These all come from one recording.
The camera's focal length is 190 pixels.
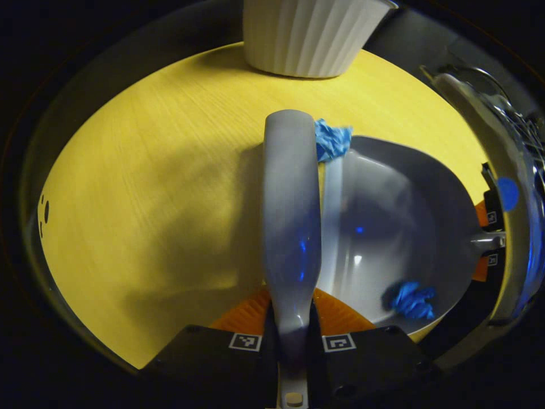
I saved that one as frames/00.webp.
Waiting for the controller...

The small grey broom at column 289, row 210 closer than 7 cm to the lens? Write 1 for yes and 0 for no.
0

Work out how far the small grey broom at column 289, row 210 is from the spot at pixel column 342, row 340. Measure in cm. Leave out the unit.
8.2

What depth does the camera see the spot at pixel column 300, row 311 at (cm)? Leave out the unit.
8.7

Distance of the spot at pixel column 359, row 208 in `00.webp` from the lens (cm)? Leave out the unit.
16.3

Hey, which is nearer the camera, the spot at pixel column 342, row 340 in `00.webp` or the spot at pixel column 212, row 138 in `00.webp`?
spot at pixel column 342, row 340 in `00.webp`

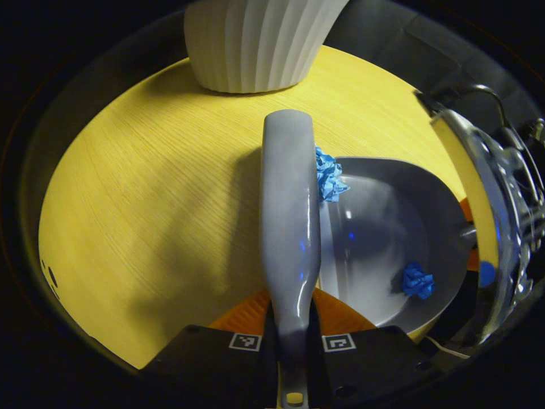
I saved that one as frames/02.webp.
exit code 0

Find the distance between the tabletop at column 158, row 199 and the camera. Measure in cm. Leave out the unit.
17.0

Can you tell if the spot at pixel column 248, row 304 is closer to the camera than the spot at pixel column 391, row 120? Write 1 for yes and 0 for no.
1

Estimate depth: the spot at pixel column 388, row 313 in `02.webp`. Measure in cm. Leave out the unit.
14.9

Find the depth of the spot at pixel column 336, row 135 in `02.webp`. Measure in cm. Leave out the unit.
18.8

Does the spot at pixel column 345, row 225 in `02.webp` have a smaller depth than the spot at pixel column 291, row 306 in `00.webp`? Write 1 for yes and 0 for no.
0

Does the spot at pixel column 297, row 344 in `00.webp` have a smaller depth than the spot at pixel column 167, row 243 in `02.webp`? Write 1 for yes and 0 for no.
1

